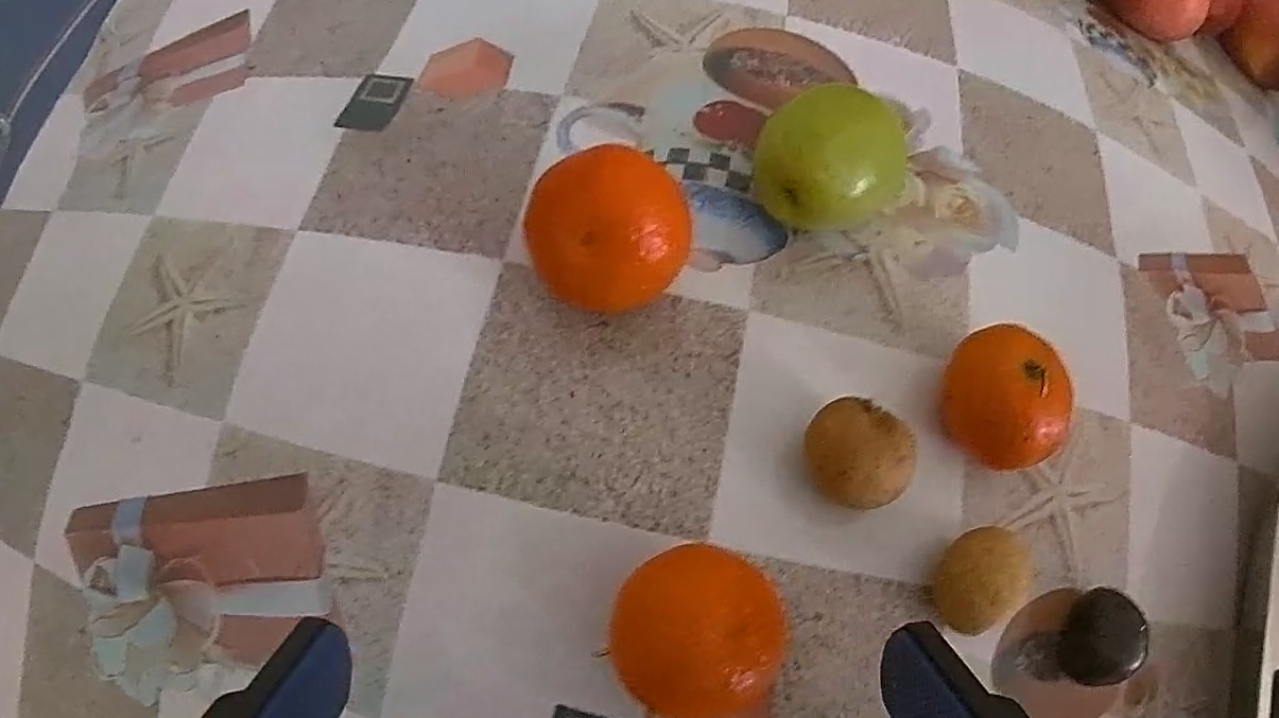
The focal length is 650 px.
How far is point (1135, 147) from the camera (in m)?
0.19
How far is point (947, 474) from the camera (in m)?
0.16
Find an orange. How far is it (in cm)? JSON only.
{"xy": [609, 224], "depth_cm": 13.8}
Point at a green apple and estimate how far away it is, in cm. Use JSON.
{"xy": [833, 153], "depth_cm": 14.4}
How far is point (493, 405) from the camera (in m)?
0.16
